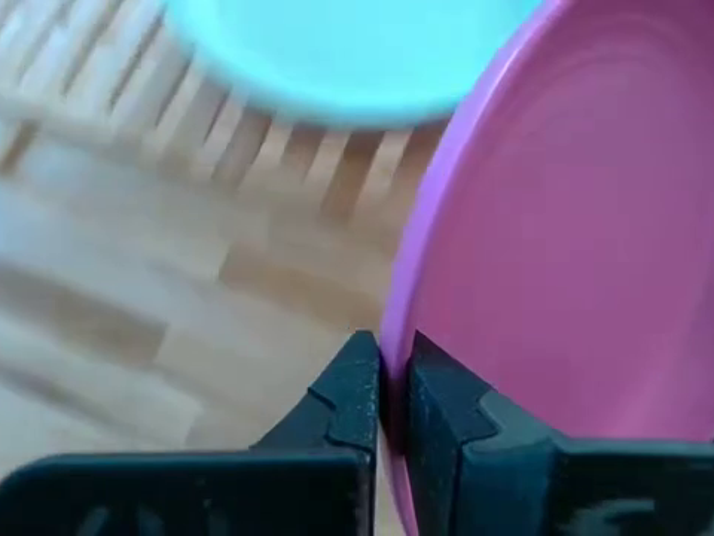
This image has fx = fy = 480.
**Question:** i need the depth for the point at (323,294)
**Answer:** Approx. 38.6 cm.

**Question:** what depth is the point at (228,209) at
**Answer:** Approx. 40.6 cm.

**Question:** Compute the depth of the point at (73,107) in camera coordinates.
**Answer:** Approx. 23.8 cm.

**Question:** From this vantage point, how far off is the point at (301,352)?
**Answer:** Approx. 37.2 cm.

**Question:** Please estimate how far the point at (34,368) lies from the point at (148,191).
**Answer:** Approx. 16.7 cm.

